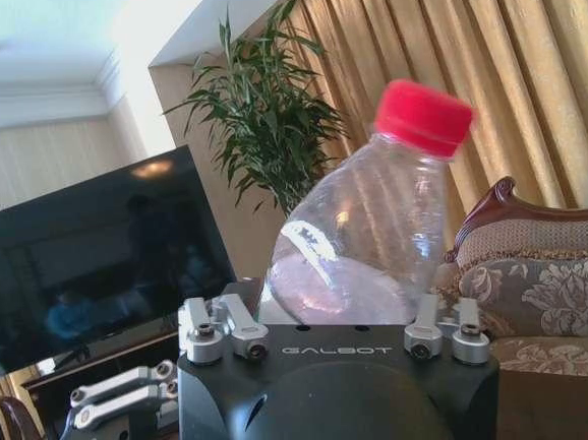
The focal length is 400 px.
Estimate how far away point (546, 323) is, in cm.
125.4
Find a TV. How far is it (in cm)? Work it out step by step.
Location: (87, 261)
Edge pixels: (60, 190), (111, 334)
Size in the image = √((111 − 60)² + (334 − 190)²) = 153 px
Actual size ≈ 88.8 cm
Distance = focal length × actual size ÷ size in the image = 400 × 88.8 ÷ 153 = 232.2 cm
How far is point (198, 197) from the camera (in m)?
2.41
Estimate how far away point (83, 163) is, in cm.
307.2
